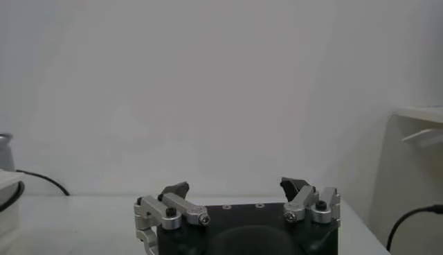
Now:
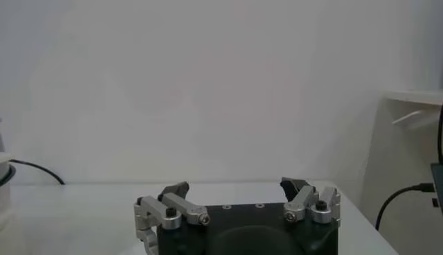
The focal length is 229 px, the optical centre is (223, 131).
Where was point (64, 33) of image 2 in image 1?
[75, 47]
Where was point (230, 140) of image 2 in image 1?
[236, 154]
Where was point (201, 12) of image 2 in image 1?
[210, 28]
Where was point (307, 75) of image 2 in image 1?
[315, 91]
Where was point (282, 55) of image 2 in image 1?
[289, 70]
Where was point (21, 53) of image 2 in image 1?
[34, 66]
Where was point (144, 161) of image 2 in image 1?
[149, 174]
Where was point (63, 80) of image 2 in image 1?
[72, 92]
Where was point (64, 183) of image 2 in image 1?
[69, 194]
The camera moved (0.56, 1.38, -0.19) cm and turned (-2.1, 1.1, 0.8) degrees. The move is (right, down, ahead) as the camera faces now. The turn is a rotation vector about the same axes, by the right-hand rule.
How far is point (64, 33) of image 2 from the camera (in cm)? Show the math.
Same point in image 1: (75, 47)
Lens distortion: small
With the camera's turn undone = (75, 47) rotated by (2.1, -1.1, -0.8) degrees = (65, 38)
Shift in y = 38 - 33 = 5 px, too small to triangulate
Estimated depth ~ 53.0 cm
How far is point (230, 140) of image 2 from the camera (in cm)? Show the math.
Same point in image 1: (236, 154)
Lens distortion: small
With the camera's turn undone = (236, 154) rotated by (2.1, -1.1, -0.8) degrees = (232, 145)
Shift in y = 145 - 140 = 5 px, too small to triangulate
Estimated depth ~ 56.7 cm
